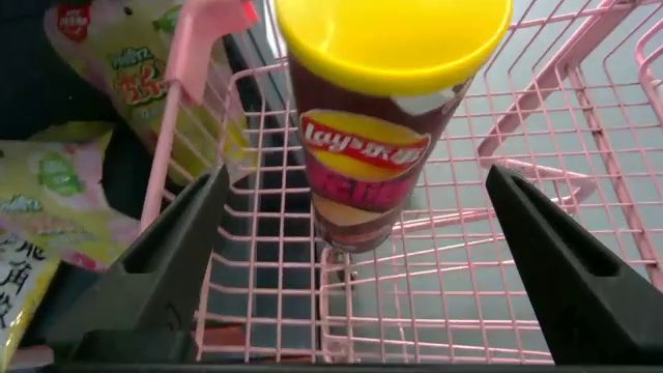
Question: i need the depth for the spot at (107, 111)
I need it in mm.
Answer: 461 millimetres

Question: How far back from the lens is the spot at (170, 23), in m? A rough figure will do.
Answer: 0.29 metres

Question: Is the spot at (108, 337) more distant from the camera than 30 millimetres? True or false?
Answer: true

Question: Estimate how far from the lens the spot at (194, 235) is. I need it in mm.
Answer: 93 millimetres

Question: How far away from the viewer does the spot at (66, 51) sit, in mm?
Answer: 316 millimetres

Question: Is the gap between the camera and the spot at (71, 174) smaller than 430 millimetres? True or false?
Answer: true

